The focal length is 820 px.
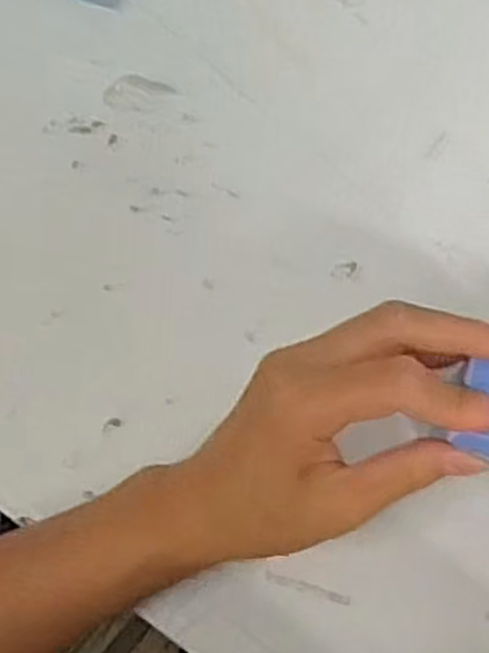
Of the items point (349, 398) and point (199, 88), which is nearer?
point (349, 398)

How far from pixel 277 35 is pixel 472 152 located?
113mm

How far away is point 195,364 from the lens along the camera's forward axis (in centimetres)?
38.6

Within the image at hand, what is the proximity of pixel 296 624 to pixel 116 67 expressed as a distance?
0.277 meters

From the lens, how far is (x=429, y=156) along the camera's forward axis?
40.3 centimetres

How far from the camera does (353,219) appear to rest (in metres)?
0.398

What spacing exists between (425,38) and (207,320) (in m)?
0.178

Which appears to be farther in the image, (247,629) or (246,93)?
(246,93)

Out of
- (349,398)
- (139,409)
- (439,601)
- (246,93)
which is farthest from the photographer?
(246,93)

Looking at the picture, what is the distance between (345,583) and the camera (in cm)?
35.4

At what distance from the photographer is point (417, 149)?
0.404 m

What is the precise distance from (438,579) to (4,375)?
0.219 metres

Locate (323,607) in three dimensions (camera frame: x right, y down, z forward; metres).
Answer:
(0.035, 0.126, 0.353)

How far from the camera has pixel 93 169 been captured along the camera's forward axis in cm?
41.6

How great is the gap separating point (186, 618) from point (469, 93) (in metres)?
0.285

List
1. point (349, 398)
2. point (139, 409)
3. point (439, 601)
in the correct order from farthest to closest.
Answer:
point (139, 409) → point (439, 601) → point (349, 398)

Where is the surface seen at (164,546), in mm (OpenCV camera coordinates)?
(-30, 82, 303)

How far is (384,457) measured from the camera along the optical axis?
0.291 meters

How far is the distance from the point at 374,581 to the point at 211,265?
0.166m

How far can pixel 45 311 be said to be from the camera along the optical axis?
402 mm

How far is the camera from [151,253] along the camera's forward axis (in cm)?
40.6

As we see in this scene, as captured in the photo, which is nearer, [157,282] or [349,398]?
[349,398]

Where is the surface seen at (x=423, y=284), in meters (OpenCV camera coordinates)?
(0.085, -0.020, 0.387)
